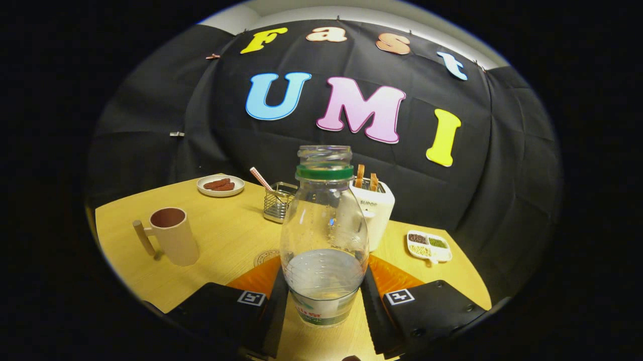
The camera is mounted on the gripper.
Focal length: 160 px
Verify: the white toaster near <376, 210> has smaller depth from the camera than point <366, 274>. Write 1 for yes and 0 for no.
0
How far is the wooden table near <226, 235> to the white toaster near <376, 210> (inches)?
13.2 inches
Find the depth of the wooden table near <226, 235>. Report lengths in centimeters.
31.0 centimeters
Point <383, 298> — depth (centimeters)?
7.0 centimeters
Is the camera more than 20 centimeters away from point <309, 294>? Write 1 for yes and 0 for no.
0
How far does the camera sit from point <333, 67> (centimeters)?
55.0 centimeters
